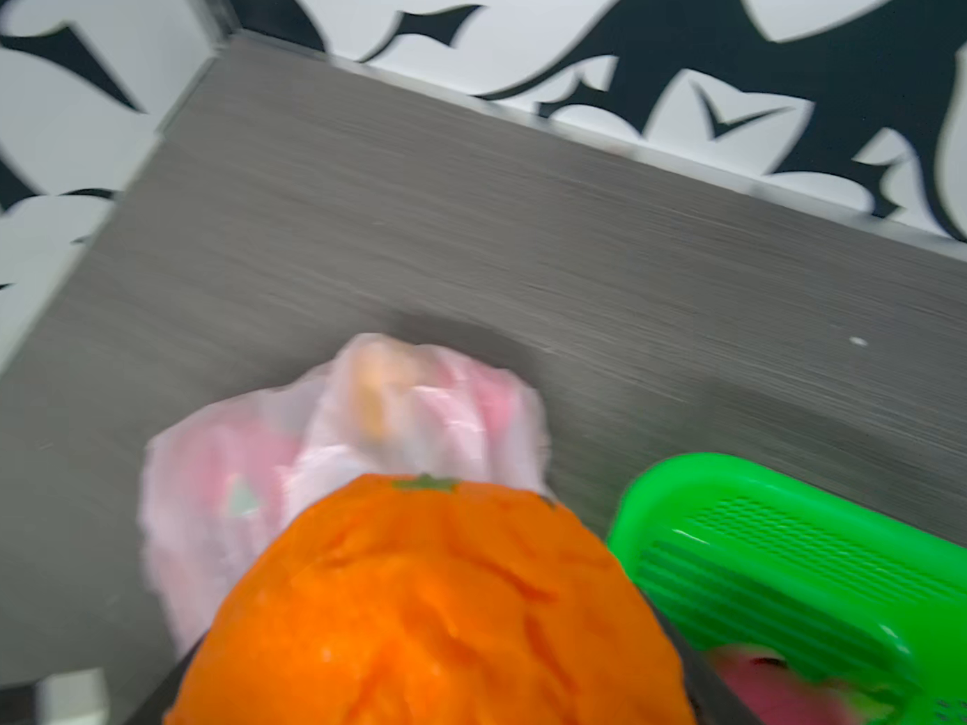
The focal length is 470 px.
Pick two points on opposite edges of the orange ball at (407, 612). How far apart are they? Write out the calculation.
Real size ~ 6.5 cm
Endpoints: (218, 612), (651, 612)
Size in pixels = 651 - 218 = 433 px
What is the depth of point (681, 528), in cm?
35.1
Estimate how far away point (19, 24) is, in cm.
41.3
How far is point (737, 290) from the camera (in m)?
0.423
